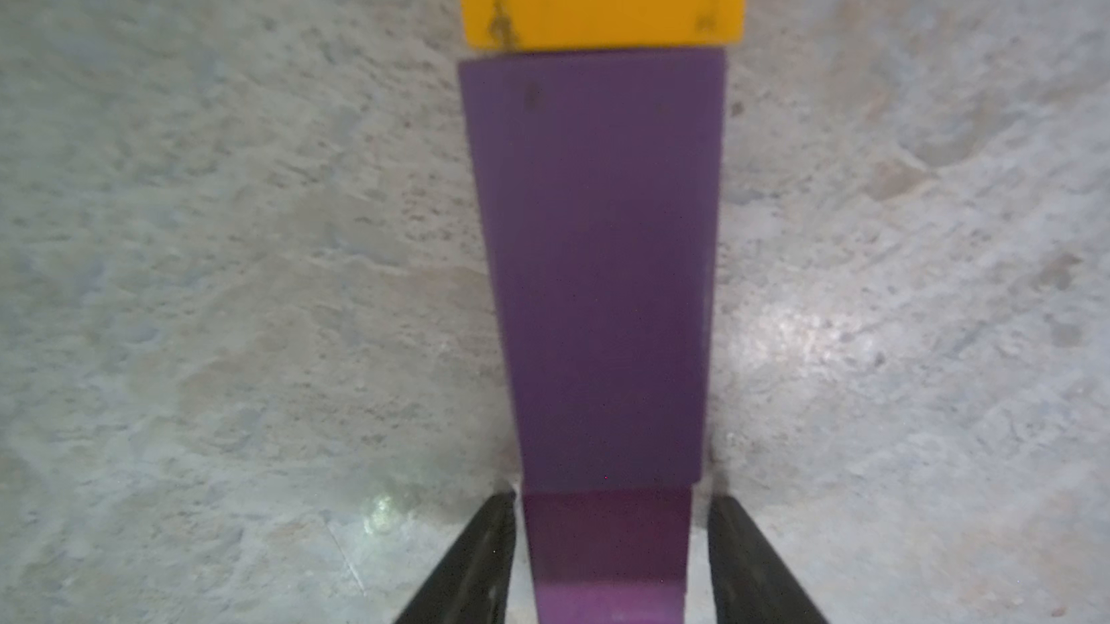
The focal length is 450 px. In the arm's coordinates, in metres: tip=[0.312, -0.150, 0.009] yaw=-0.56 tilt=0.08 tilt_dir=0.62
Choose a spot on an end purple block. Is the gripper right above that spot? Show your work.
End purple block: at (609, 558)
Going straight down, the gripper lands at: (614, 513)
Gap right in the picture ~ -0.001 m
Gap up in the picture ~ 0.007 m (measured parallel to the ground, though from here the point appears below the landing spot)
Picture right, in the arm's axes = (cos(yaw), sin(yaw)) = (cos(-0.56), sin(-0.56)) = (0.847, -0.531)
Picture up, in the arm's axes = (-sin(yaw), cos(yaw)) = (0.531, 0.847)
Move = gap right * picture right + gap up * picture up = -0.001 * (0.847, -0.531) + 0.007 * (0.531, 0.847) = (0.003, 0.006) m
New position = tip + move = (0.312, -0.150) + (0.003, 0.006) = (0.315, -0.144) m
Length of the move = sqrt(0.003**2 + 0.006**2) = 0.007 m
Lined up (within 0.02 m)? 0.007 < 0.02, so yes
